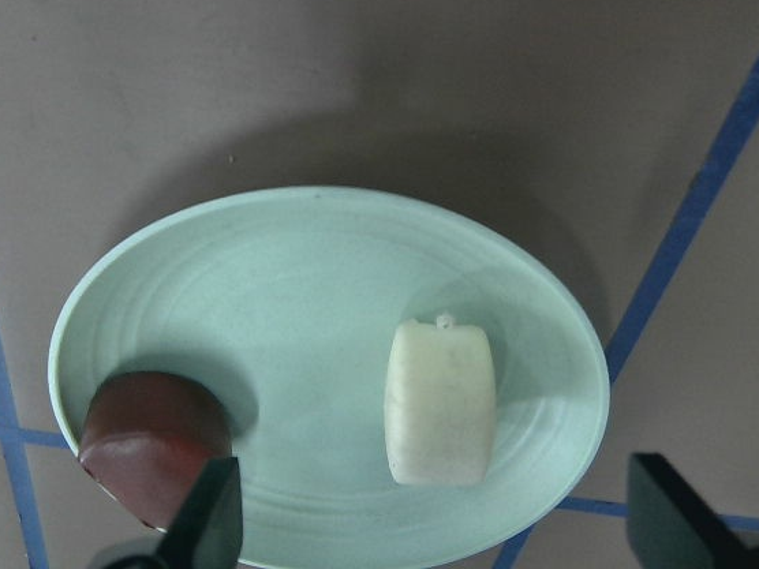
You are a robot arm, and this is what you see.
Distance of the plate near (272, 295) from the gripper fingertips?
91 millimetres
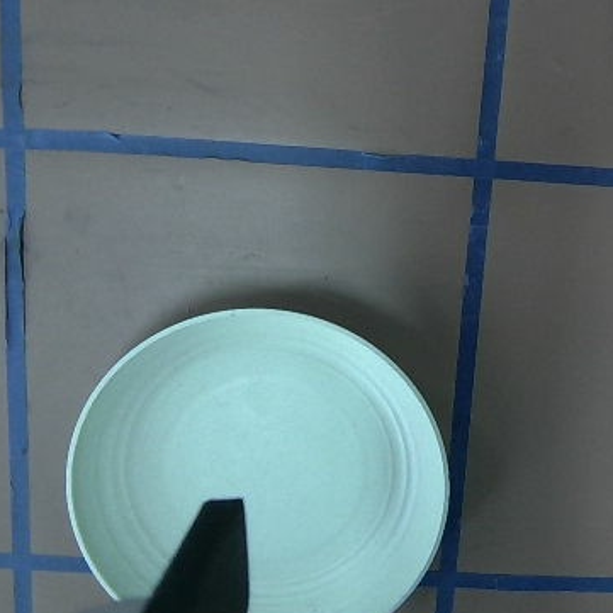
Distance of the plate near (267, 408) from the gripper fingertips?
289 millimetres
